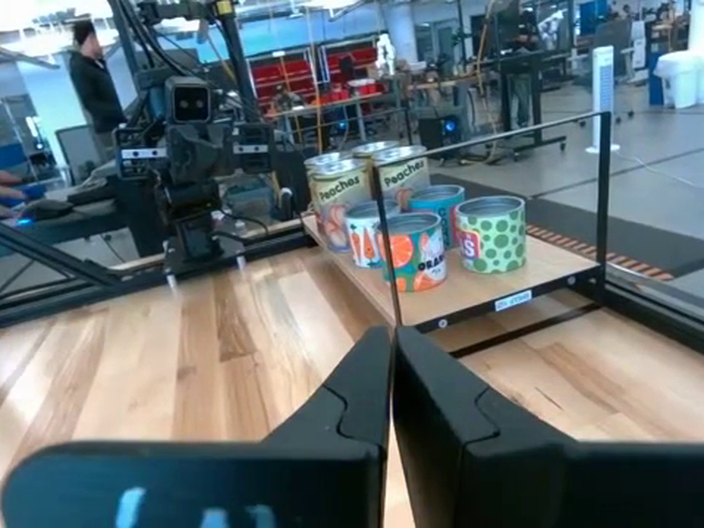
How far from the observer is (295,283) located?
0.636 meters

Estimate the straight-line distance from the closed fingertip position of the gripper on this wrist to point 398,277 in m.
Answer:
0.342

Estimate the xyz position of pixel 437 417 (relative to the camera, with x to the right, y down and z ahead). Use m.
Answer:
(0.013, 0.023, 0.070)

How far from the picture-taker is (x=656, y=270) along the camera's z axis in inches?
92.45

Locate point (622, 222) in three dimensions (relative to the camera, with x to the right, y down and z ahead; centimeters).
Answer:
(169.4, -26.1, 299.5)

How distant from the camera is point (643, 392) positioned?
0.337 meters

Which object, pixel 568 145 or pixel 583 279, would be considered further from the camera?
pixel 568 145

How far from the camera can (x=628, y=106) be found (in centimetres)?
535.2

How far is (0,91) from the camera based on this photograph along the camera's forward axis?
3.867 meters

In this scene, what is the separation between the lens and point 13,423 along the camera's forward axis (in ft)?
1.439

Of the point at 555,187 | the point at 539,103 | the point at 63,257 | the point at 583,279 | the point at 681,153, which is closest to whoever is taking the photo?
the point at 583,279

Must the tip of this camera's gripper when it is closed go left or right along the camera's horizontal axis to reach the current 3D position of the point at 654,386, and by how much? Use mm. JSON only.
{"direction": "right", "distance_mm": 208}

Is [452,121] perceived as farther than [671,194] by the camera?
Yes

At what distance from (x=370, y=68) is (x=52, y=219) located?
3.980 meters

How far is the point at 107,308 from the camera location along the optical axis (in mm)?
670

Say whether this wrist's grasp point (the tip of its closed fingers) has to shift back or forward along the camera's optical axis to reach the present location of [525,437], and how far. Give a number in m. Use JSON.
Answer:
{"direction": "back", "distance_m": 0.051}

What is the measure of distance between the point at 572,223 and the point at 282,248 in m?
2.772

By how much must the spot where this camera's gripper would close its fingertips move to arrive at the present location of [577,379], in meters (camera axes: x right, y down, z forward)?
(0.162, 0.068, 0.253)

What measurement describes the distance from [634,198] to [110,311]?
11.770ft

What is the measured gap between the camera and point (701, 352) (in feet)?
1.191

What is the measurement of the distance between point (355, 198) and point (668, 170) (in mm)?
4100

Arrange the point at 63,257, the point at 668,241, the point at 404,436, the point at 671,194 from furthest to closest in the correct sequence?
the point at 671,194 → the point at 668,241 → the point at 63,257 → the point at 404,436

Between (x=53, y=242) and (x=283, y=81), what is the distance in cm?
386.9

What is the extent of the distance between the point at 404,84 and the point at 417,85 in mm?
127

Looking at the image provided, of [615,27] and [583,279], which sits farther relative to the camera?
[615,27]

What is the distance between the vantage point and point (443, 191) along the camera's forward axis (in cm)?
55.2

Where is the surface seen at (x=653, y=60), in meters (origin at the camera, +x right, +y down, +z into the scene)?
(3.172, -2.138, 5.031)
